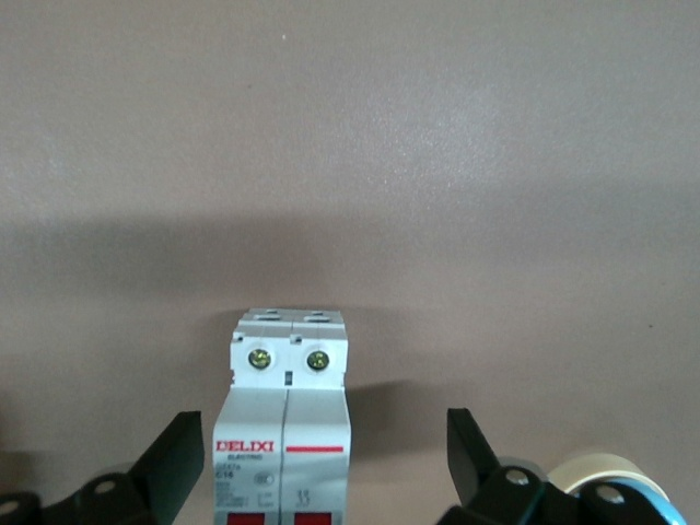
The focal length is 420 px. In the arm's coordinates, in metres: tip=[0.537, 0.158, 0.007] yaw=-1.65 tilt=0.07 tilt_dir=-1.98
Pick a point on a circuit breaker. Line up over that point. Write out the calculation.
Circuit breaker: pixel (287, 420)
Spot straight below the gripper: (324, 418)
Error right in the image ≈ -0.010 m
Error up in the image ≈ 0.025 m
Image right, in the arm's axes = (cos(yaw), sin(yaw)) = (cos(-1.65), sin(-1.65)) = (-0.079, -0.997)
Image up, in the arm's axes = (-sin(yaw), cos(yaw)) = (0.997, -0.079)
Move = error right · image right + error up · image up = -0.010 · (-0.079, -0.997) + 0.025 · (0.997, -0.079) = (0.026, 0.008) m
Goal = tip + move = (0.537, 0.158) + (0.026, 0.008) = (0.563, 0.166) m
Distance to move = √(0.026² + 0.008²) = 0.027 m
Lined up already (within 0.02 m)? 0.027 ≥ 0.02, so no
